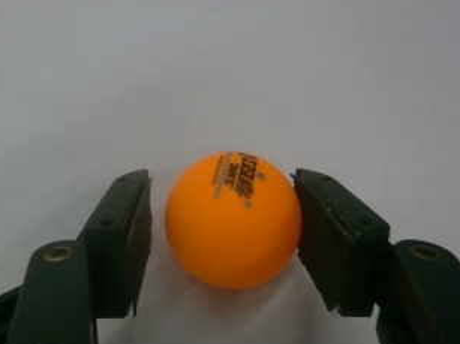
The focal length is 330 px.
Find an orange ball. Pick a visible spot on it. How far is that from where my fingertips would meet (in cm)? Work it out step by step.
Where the fingertips would meet: at (218, 196), depth ≈ 11.4 cm
Orange ball: at (232, 207), depth ≈ 6.8 cm
Forward = object depth - fingertip depth = 6.8 - 11.4 = -4.6 cm
Right of the fingertips ≈ -0.1 cm
Down from the fingertips ≈ -0.1 cm
Distance = sqrt(forward^2 + right^2 + down^2) = sqrt((-4.6)^2 + (-0.1)^2 + (-0.1)^2) = 4.6 cm
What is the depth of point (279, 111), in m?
0.149
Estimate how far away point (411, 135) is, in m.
0.146
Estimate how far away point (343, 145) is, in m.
0.141
